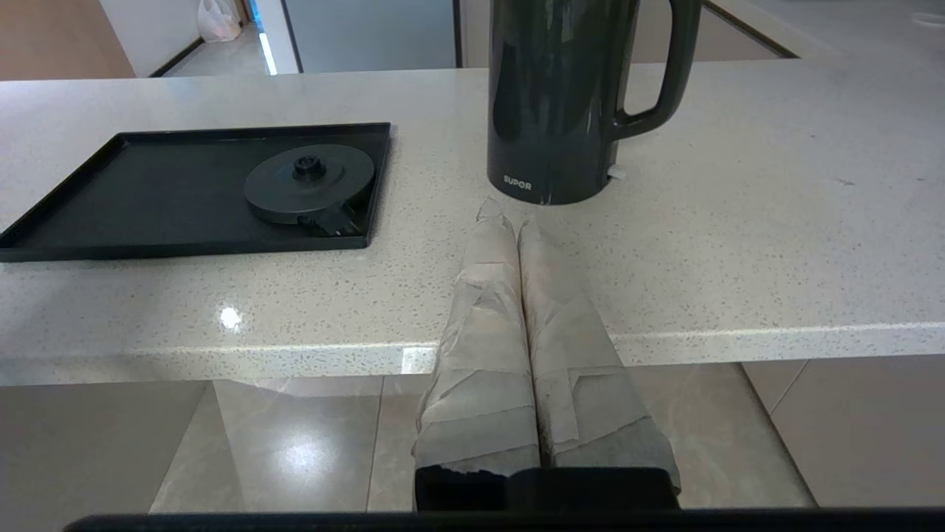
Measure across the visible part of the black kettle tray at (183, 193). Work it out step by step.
Actual span ~ 33.6 cm
Opposite edges: (43, 199), (381, 185)
Span in the image = sqrt((381 - 43)**2 + (199 - 185)**2) = 338 px
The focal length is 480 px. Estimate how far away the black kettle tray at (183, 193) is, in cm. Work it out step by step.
Distance from the camera = focal length * actual span / span in the image = 480 * 33.6 / 338 = 47.7 cm
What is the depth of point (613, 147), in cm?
46.5
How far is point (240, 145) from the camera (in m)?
0.561
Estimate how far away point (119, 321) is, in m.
0.368
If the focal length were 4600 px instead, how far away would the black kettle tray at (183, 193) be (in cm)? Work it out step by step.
Distance from the camera = focal length * actual span / span in the image = 4600 * 33.6 / 338 = 457.3 cm
